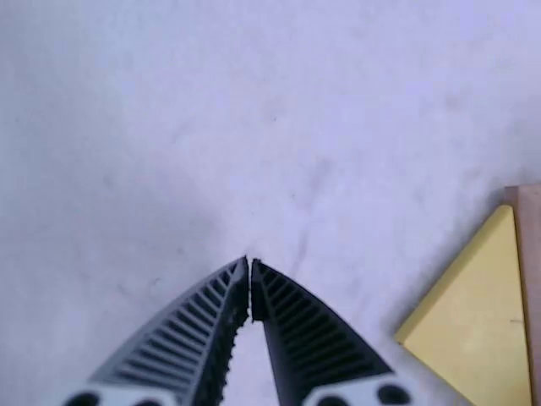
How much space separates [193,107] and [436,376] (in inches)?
5.84

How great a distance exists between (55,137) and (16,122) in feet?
0.057

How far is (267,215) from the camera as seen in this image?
0.515 feet

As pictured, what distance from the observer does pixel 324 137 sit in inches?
6.22

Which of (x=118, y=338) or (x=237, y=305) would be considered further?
(x=118, y=338)

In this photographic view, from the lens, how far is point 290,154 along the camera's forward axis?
158mm

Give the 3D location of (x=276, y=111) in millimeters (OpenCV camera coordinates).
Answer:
(3, -38, 158)

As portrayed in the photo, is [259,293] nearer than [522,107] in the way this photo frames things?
Yes

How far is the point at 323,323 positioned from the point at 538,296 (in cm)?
10.7

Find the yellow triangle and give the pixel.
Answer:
[473,321]

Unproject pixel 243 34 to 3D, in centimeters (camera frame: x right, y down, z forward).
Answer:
(-1.1, -7.0, 15.9)

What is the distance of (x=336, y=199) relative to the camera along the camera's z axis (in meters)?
0.157

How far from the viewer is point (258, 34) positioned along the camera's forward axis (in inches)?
6.25

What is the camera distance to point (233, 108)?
0.158 metres

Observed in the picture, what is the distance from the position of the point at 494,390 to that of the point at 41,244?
19.1cm

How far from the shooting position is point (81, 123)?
0.157m

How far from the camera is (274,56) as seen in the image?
0.158m

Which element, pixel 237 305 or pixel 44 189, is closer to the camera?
pixel 237 305
